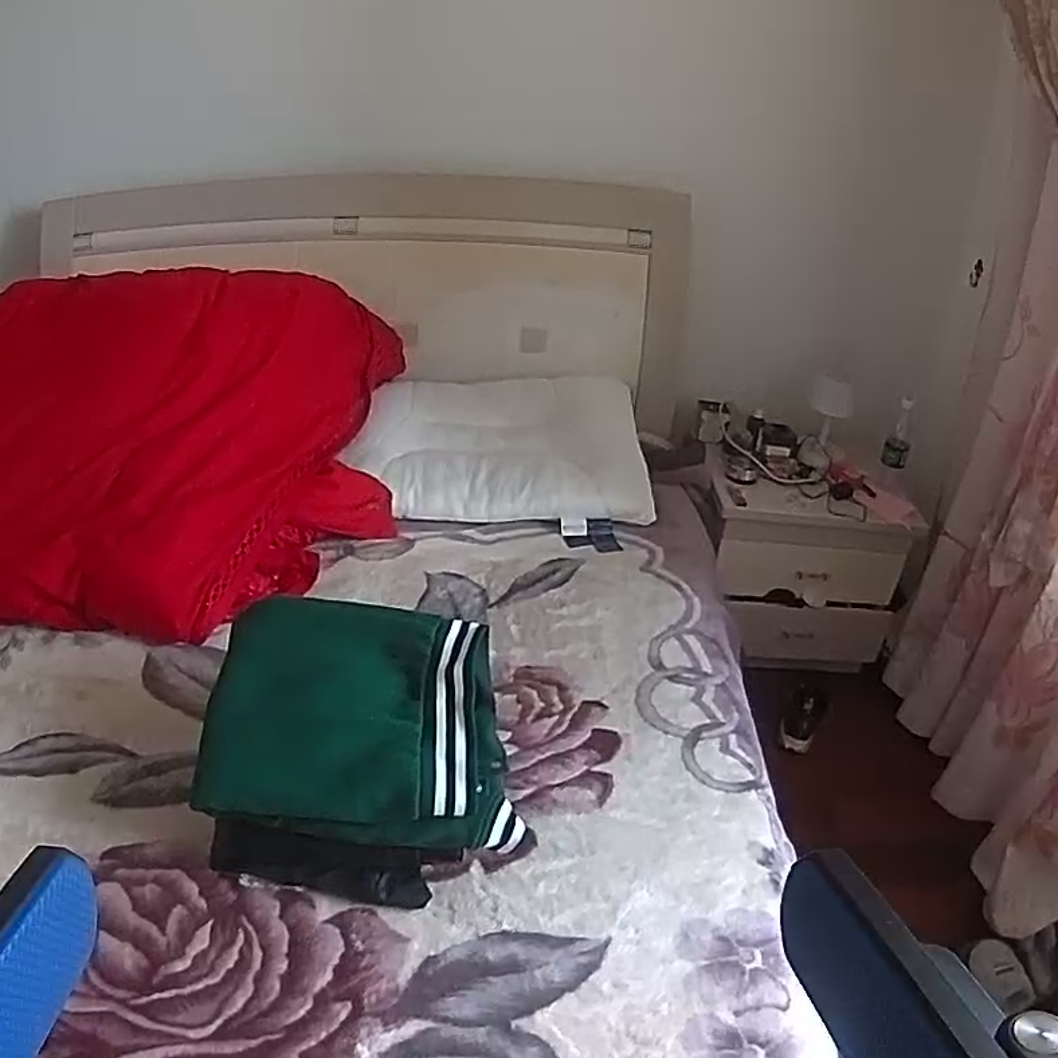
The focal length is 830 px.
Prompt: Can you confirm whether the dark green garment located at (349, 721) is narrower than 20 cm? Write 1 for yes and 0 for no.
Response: 0

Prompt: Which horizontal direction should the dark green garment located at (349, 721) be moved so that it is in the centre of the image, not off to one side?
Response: Right

